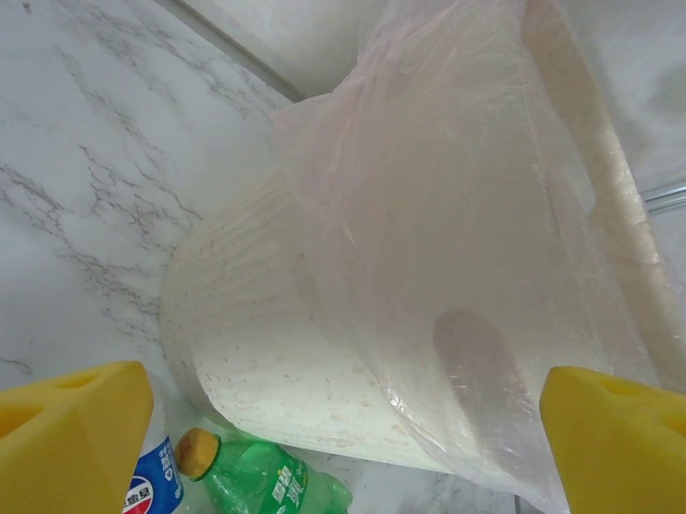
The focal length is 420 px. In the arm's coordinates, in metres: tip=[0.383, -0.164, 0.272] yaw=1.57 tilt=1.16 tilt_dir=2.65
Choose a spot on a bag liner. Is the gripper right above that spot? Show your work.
Bag liner: at (450, 214)
Spot straight below the gripper: (37, 416)
Error right in the picture: about 0.040 m
Error up in the picture: about 0.058 m
Picture right, in the arm's axes = (cos(yaw), sin(yaw)) = (cos(1.57), sin(1.57)) = (0.001, 1.000)
Picture up, in the arm's axes = (-sin(yaw), cos(yaw)) = (-1.000, 0.001)
Move = error right * picture right + error up * picture up = 0.040 * (0.001, 1.000) + 0.058 * (-1.000, 0.001) = (-0.058, 0.040) m
New position = tip + move = (0.383, -0.164) + (-0.058, 0.040) = (0.325, -0.124) m
Length of the move = sqrt((-0.058)^2 + 0.040^2) = 0.070 m
Lined up (within 0.02 m)? 0.070 >= 0.02, so no
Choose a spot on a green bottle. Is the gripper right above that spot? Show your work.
Green bottle: at (263, 477)
Spot straight below the gripper: (37, 416)
Error right in the picture: about 0.138 m
Error up in the picture: about -0.035 m
Picture right, in the arm's axes = (cos(yaw), sin(yaw)) = (cos(1.57), sin(1.57)) = (0.001, 1.000)
Picture up, in the arm's axes = (-sin(yaw), cos(yaw)) = (-1.000, 0.001)
Move = error right * picture right + error up * picture up = 0.138 * (0.001, 1.000) + (-0.035) * (-1.000, 0.001) = (0.035, 0.138) m
New position = tip + move = (0.383, -0.164) + (0.035, 0.138) = (0.418, -0.026) m
Length of the move = sqrt(0.035^2 + 0.138^2) = 0.142 m
Lined up (within 0.02 m)? 0.142 >= 0.02, so no
